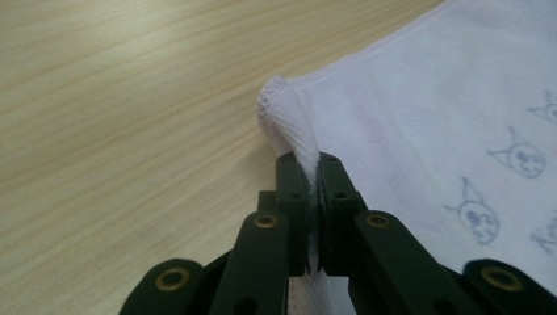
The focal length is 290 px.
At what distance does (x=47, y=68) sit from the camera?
0.125m

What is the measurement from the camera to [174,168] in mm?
114

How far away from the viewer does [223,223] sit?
107 millimetres

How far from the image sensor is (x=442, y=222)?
12.5 cm

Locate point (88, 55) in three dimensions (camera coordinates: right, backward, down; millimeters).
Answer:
(-89, -133, -48)

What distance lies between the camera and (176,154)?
0.117 metres

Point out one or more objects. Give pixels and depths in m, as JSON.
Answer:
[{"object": "cloth", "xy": [421, 112], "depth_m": 0.164}]

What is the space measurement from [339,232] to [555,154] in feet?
0.596

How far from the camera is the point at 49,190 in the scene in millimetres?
101

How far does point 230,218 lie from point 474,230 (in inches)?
4.36

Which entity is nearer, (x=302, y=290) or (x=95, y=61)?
(x=302, y=290)

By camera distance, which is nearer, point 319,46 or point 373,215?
point 373,215

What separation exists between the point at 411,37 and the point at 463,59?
0.039 meters

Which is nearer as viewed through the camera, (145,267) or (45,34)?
(145,267)

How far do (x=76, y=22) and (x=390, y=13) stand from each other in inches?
7.50

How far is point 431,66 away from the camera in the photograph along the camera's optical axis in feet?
0.596

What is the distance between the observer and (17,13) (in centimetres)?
13.7

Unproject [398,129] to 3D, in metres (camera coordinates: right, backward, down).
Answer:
(0.063, -0.150, -0.015)
